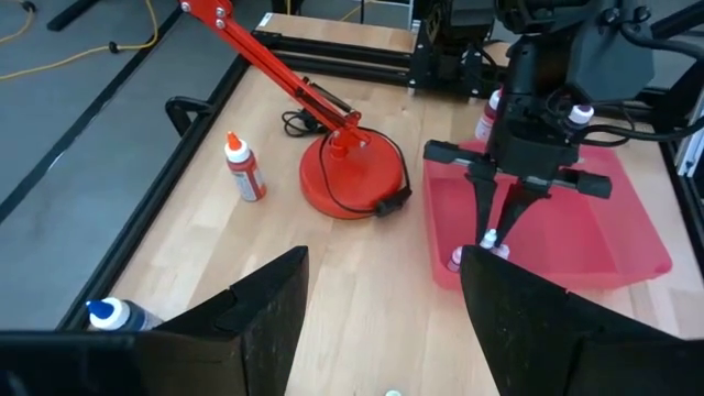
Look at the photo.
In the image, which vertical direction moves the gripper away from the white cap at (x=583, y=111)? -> Down
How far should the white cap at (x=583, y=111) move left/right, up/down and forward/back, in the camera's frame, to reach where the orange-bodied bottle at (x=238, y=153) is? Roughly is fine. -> Left: 13 inches / down: 1 inch / forward: 5 inches
